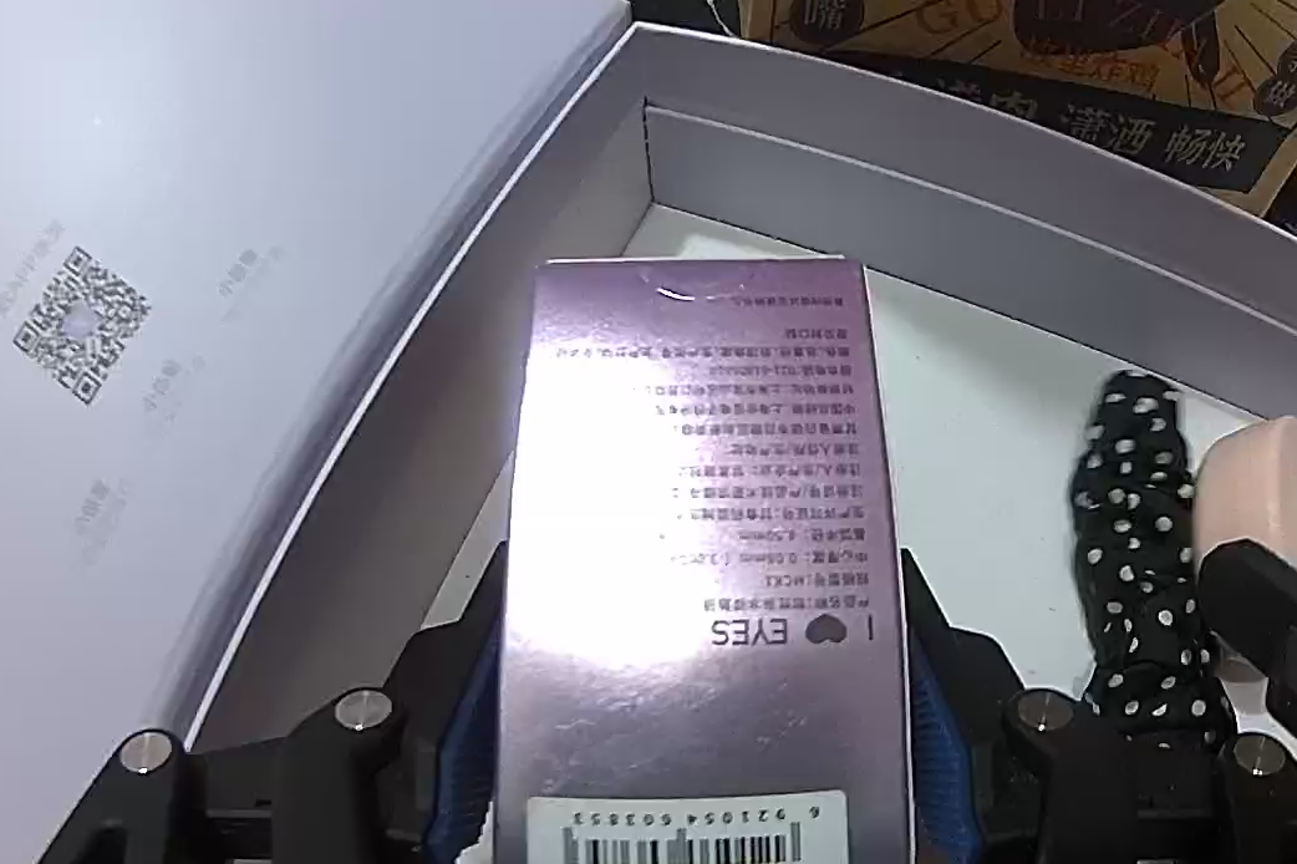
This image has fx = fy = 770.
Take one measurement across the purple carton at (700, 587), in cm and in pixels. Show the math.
True size ~ 4.8 cm
Opposite edges: (506, 588), (897, 586)
Apparent size = sqrt((897 - 506)**2 + (588 - 586)**2) = 391 px
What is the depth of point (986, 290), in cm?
16.8
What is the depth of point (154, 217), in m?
0.096
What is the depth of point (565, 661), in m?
0.085
